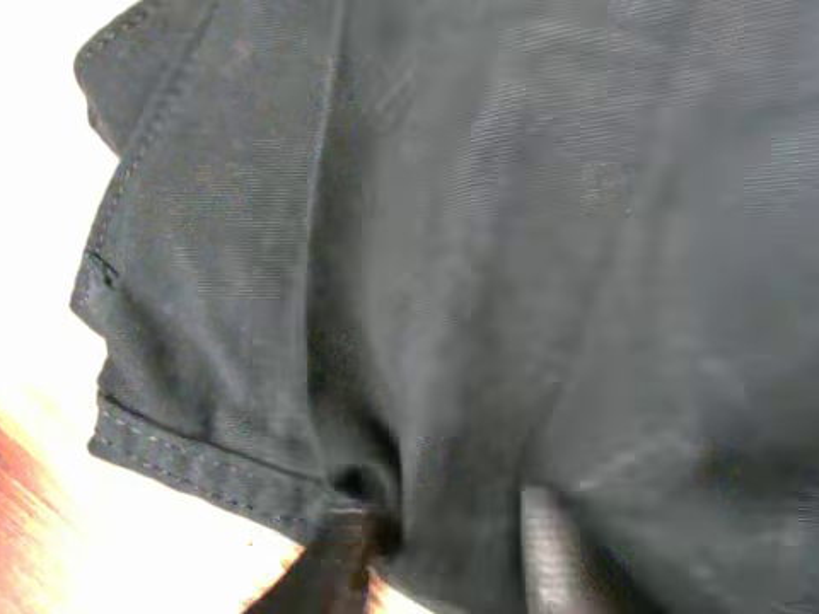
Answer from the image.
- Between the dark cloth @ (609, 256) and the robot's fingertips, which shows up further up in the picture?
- The dark cloth @ (609, 256)
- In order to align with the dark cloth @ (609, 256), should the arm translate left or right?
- Right
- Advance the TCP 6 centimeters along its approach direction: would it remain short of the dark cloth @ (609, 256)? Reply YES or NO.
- NO
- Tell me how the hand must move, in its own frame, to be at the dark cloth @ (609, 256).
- 2.7 centimeters to the right, then 3.6 centimeters up, then 2.8 centimeters forward
